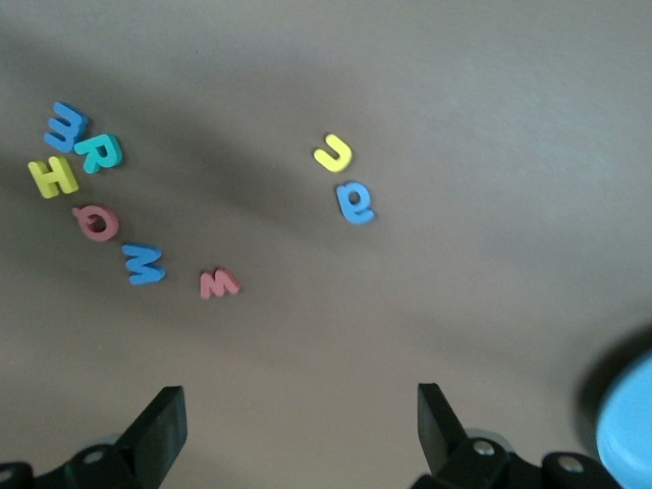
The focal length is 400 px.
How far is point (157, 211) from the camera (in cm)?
33.9
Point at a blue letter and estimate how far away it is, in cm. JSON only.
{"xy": [359, 213], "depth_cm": 31.8}
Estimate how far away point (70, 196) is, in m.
0.342
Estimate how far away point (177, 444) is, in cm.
14.0
